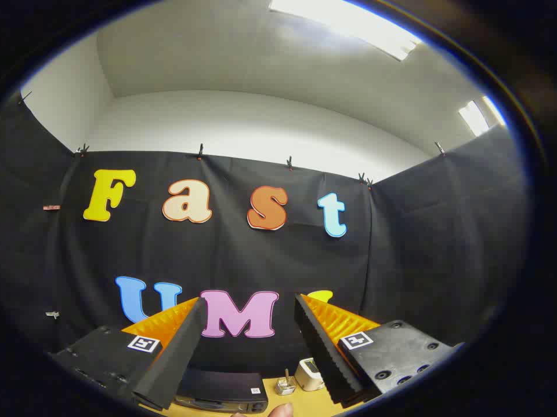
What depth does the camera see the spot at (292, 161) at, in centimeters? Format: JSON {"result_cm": 105.2}
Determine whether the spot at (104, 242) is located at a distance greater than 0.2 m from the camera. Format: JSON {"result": true}
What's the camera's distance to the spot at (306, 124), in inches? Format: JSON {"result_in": 57.5}
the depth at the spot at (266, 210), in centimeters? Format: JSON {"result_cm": 86.9}
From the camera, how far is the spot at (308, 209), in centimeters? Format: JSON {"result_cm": 94.8}
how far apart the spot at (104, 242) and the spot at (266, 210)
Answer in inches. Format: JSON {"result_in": 31.2}
